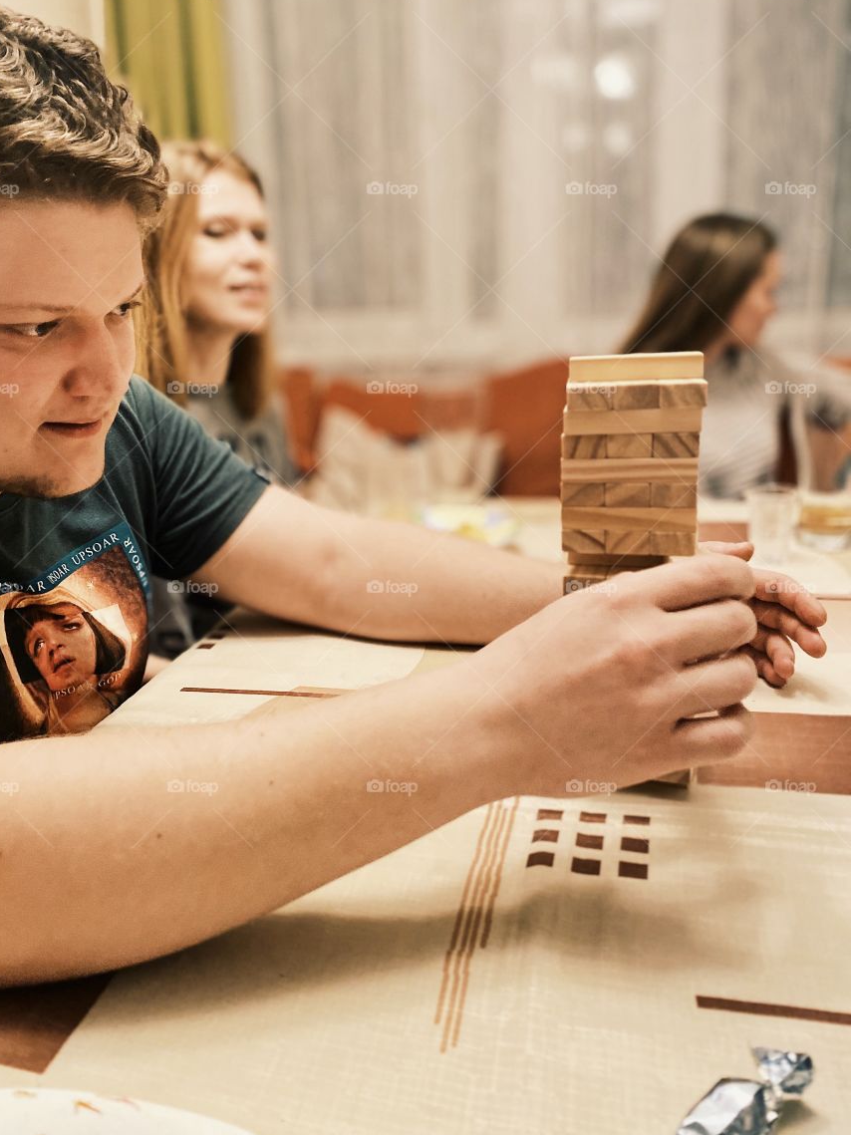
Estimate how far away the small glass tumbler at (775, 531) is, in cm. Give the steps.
Opposite edges: (771, 487), (771, 567)
True span ≈ 7.7 cm
Span in pixels = 567 − 487 = 80 px
Focal length ≈ 930 px
Depth = focal length × true span ÷ span in pixels = 930 × 7.7 ÷ 80 = 89.5 cm
